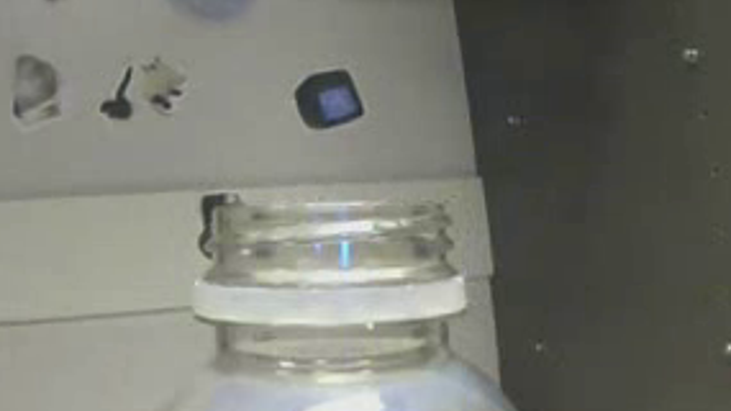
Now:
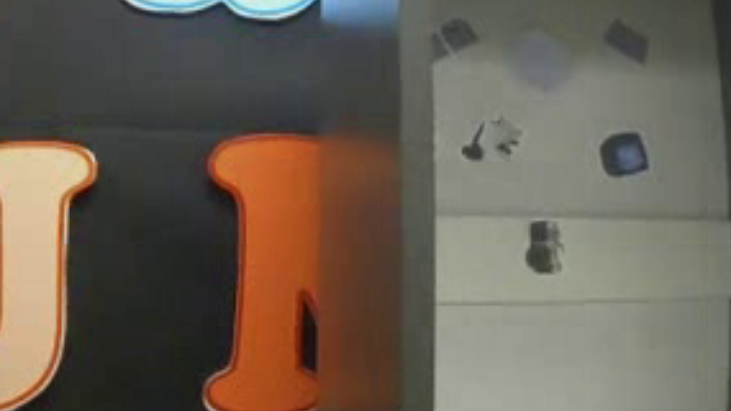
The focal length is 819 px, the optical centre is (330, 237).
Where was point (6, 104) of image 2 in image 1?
out of view
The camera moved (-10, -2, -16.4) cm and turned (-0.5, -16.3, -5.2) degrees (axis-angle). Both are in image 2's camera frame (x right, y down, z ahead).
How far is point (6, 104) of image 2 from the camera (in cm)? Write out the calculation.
In image 1: out of view, so can't triangulate
Estimated depth ≈ 76.1 cm
